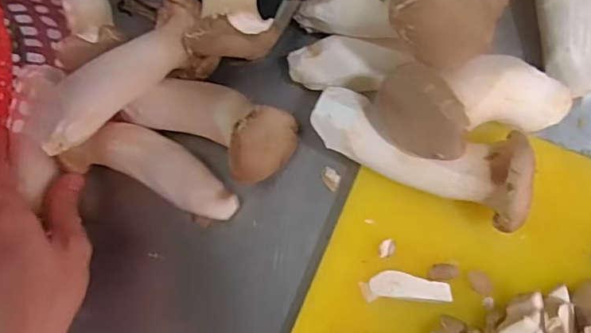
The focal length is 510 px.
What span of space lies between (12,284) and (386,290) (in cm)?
22.4

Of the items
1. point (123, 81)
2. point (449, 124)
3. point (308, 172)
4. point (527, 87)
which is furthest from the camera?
point (308, 172)

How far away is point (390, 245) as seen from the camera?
329 mm

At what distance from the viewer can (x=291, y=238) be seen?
0.366 meters

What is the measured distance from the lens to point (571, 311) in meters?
0.288

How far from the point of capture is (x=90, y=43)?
37.0 cm

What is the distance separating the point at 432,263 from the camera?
325mm

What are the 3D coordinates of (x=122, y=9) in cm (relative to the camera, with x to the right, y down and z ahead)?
(-13.6, -12.3, 41.3)

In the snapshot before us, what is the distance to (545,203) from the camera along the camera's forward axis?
1.043 ft

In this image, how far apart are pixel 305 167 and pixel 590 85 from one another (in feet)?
0.648

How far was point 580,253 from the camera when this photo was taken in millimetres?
308

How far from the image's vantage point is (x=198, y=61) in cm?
35.9

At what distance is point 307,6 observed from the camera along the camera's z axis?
0.352m

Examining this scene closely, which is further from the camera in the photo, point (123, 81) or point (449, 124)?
point (123, 81)

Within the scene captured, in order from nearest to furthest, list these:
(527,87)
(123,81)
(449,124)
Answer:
(449,124) → (527,87) → (123,81)

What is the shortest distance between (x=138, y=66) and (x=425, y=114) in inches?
7.56

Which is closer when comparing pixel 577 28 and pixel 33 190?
pixel 577 28

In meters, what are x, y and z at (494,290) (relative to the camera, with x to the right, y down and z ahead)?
(0.126, 0.079, 0.316)

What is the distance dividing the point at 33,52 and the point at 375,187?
0.302m

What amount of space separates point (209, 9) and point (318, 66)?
0.079 m

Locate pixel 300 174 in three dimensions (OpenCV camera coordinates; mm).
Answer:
(4, 6, 371)

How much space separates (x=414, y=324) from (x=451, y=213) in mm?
75

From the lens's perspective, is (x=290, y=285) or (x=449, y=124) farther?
(x=290, y=285)
